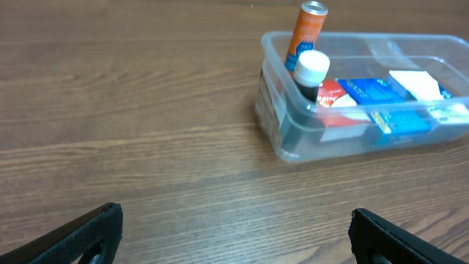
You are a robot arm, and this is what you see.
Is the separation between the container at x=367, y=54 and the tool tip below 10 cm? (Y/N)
N
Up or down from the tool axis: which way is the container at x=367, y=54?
up
